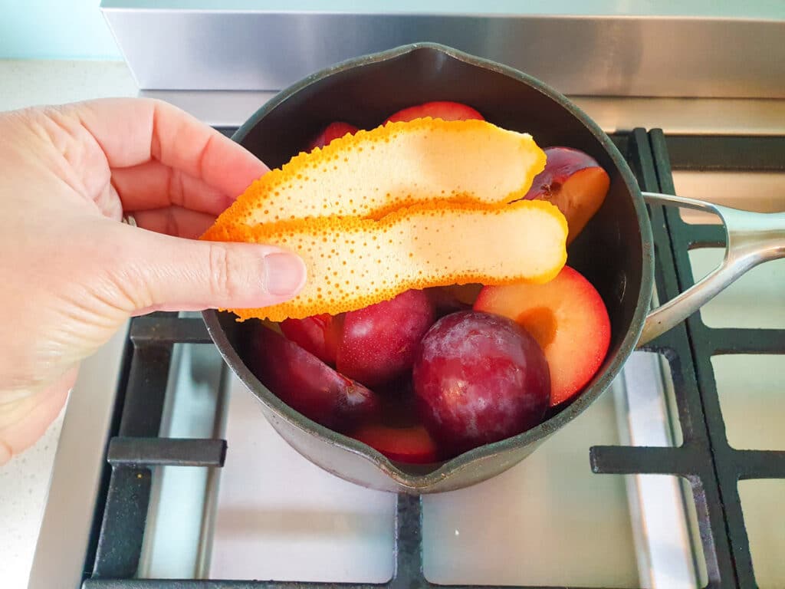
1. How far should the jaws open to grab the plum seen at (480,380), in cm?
5.5 centimetres
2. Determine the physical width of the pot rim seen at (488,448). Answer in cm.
16.4 centimetres
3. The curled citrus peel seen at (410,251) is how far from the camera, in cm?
36.0 centimetres
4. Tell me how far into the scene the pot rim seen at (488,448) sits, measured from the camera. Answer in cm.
33.0 centimetres
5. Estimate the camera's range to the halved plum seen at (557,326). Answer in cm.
39.7 centimetres
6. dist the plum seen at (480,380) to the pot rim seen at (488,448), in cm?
4.5 centimetres
